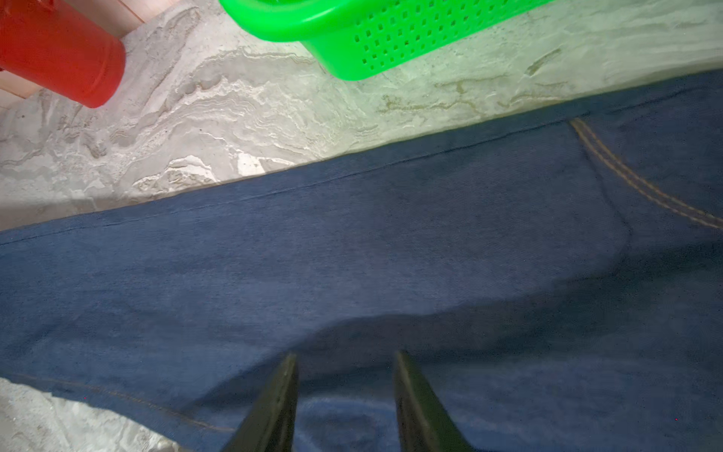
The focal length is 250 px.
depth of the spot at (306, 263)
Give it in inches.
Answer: 8 inches, roughly.
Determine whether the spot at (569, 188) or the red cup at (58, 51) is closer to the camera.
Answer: The spot at (569, 188).
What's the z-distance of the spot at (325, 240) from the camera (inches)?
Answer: 8 inches or so.
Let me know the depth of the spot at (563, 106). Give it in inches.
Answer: The depth is 6 inches.
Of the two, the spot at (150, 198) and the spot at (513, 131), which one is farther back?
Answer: The spot at (150, 198), it's more distant.
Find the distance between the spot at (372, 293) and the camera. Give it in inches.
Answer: Depth: 7 inches.
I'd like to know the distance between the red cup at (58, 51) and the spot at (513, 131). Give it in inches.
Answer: Close to 17 inches.
